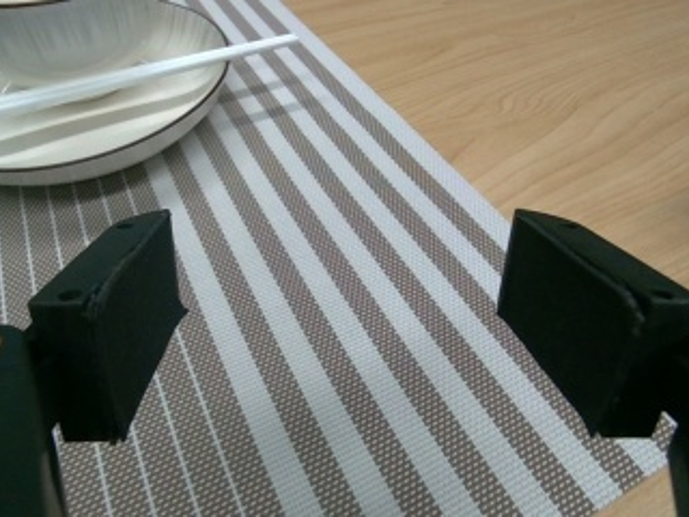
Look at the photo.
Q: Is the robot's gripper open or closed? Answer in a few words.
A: It is open.
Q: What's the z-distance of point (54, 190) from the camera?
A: 232 millimetres
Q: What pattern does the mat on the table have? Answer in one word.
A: Stripes
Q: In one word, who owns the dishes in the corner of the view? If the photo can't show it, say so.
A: Unknown
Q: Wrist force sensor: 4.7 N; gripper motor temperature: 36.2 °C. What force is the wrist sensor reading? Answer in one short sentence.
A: The wrist force sensor reads 4.7 N.
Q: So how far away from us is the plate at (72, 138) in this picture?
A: 249 millimetres
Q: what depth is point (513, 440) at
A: 169 millimetres
